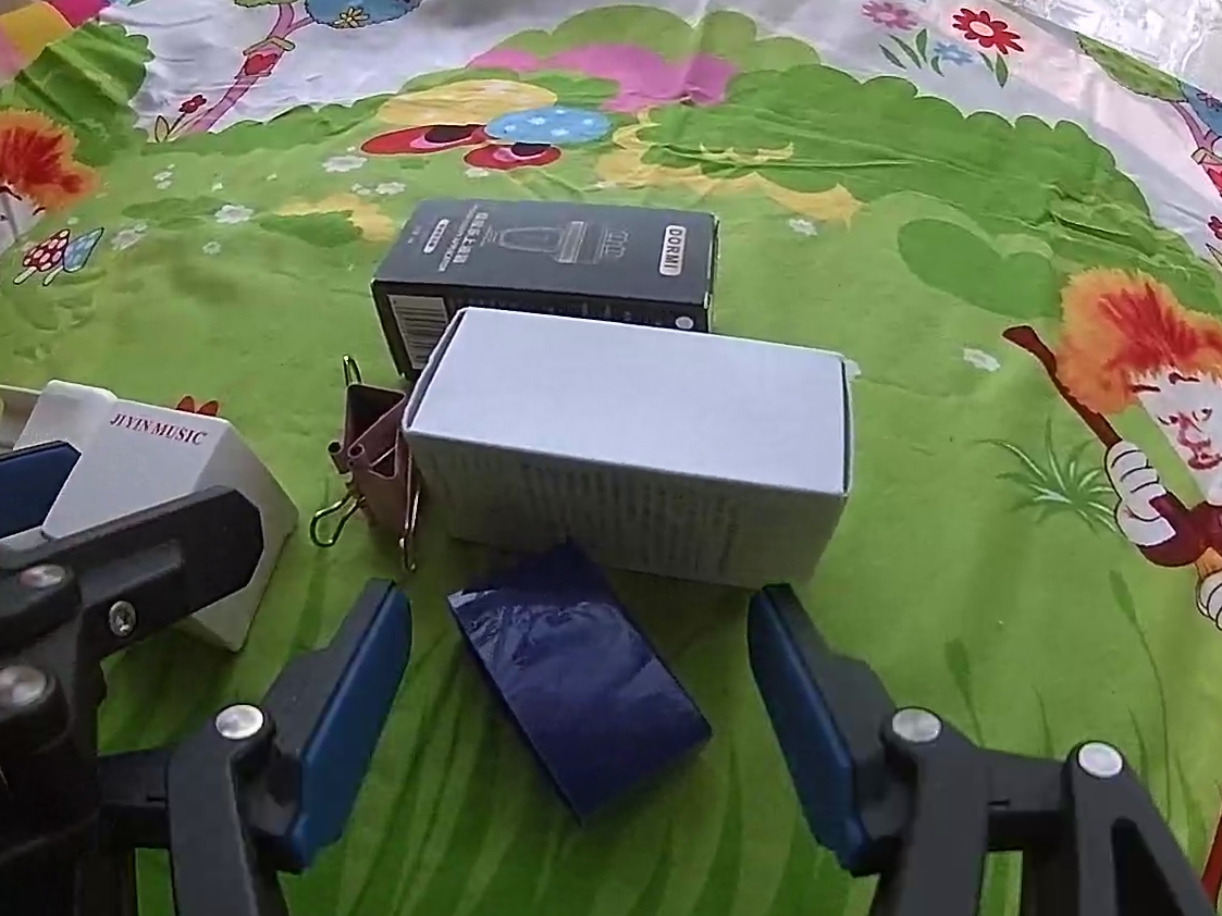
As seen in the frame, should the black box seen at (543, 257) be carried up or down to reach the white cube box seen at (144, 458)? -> Down
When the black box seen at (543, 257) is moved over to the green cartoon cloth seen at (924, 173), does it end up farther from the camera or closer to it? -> Farther
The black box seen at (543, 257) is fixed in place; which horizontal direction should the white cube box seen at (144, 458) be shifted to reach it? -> Right
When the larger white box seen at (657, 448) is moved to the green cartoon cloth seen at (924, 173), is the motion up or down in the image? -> Up
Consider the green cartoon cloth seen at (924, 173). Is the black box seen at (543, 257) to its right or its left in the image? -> Left
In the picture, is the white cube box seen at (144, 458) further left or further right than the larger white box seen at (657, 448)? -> Left
